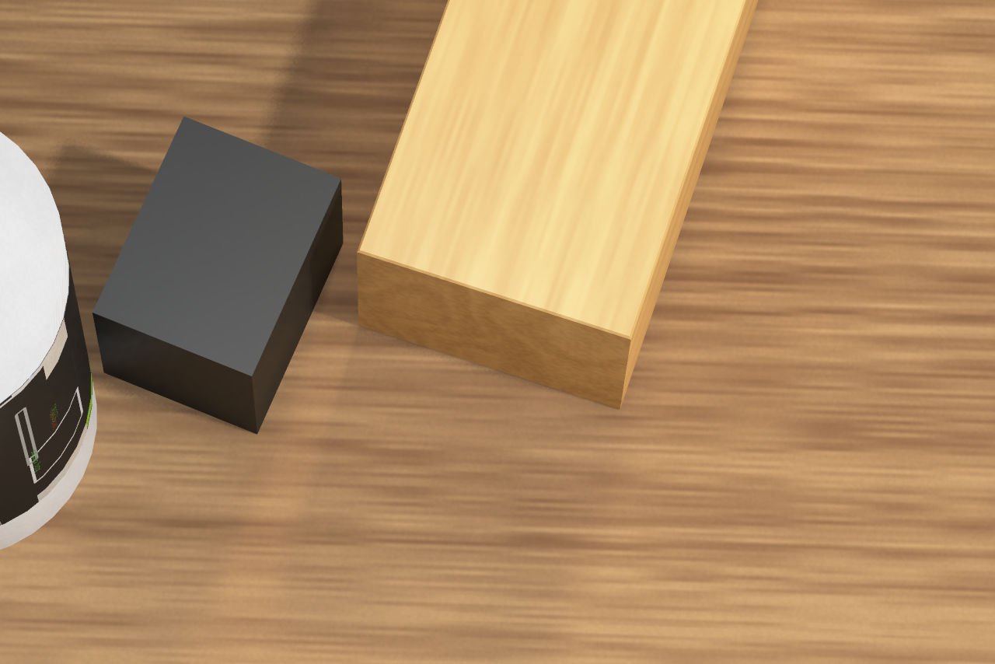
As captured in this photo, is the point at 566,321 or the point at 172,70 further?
the point at 172,70

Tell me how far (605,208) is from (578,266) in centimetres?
1.2

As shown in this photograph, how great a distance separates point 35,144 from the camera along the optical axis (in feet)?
2.885

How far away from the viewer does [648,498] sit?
0.860 m

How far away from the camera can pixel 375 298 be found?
2.789 feet

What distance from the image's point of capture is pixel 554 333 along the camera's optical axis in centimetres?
83.6

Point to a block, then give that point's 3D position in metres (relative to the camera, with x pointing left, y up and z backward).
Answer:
(219, 274), at (0.050, 0.010, -0.834)

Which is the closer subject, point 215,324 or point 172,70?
point 215,324

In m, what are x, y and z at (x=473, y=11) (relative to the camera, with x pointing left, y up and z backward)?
(0.004, 0.059, -0.844)

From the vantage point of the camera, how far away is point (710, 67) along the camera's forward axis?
2.762ft

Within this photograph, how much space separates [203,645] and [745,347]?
0.117 metres

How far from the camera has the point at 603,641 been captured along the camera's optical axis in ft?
2.791

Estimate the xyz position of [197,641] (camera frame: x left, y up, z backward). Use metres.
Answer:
(0.055, -0.057, -0.849)

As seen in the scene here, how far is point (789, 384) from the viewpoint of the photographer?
867 mm

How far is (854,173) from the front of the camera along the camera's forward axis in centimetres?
88.1

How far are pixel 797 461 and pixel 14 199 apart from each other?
17.4cm

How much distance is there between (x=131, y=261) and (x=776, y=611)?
5.35 inches
